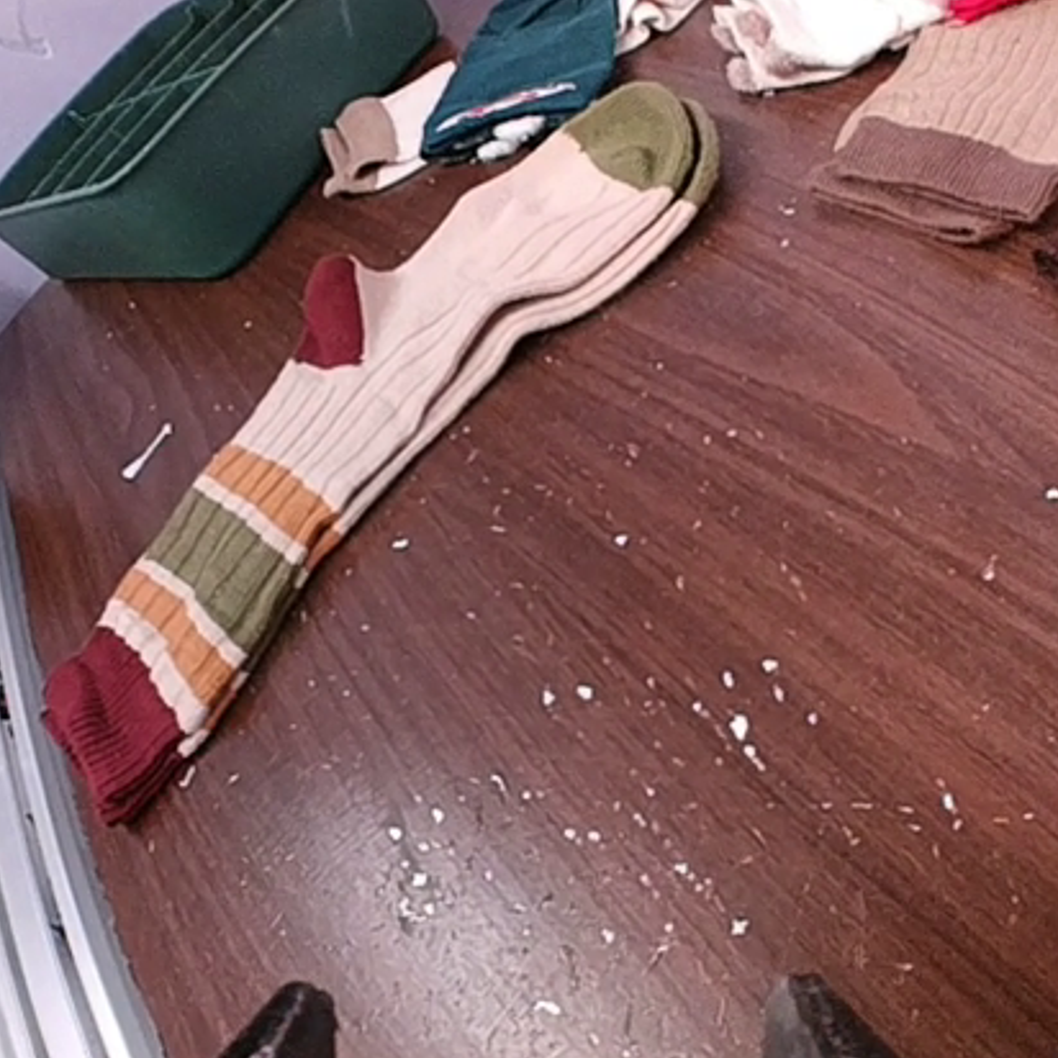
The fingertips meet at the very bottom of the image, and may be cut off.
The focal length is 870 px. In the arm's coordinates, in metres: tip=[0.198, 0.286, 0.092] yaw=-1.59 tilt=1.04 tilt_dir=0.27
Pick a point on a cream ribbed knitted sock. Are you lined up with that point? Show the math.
Cream ribbed knitted sock: pixel (1000, 109)
Going straight down, the gripper lands at: (734, 1031)
Offset right in the image: about 0.130 m
Offset up in the image: about 0.235 m
Image right, in the arm's axes = (cos(yaw), sin(yaw)) = (cos(-1.59), sin(-1.59)) = (-0.019, -1.000)
Image up, in the arm's axes = (-sin(yaw), cos(yaw)) = (1.000, -0.019)
Move = offset right * image right + offset up * image up = 0.130 * (-0.019, -1.000) + 0.235 * (1.000, -0.019) = (0.233, -0.134) m
Goal = tip + move = (0.198, 0.286) + (0.233, -0.134) = (0.431, 0.152) m
Distance to move = sqrt(0.233^2 + (-0.134)^2) = 0.269 m
Lined up (within 0.02 m)? 0.269 >= 0.02, so no
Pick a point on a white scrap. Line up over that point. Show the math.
White scrap: pixel (132, 468)
Going straight down, the gripper lands at: (734, 1031)
Offset right in the image: about -0.242 m
Offset up in the image: about 0.231 m
Image right, in the arm's axes = (cos(yaw), sin(yaw)) = (cos(-1.59), sin(-1.59)) = (-0.019, -1.000)
Image up, in the arm's axes = (-sin(yaw), cos(yaw)) = (1.000, -0.019)
Move = offset right * image right + offset up * image up = -0.242 * (-0.019, -1.000) + 0.231 * (1.000, -0.019) = (0.236, 0.238) m
Goal = tip + move = (0.198, 0.286) + (0.236, 0.238) = (0.434, 0.524) m
Distance to move = sqrt(0.236^2 + 0.238^2) = 0.335 m
Lined up before the move (within 0.02 m)? 0.335 >= 0.02, so no
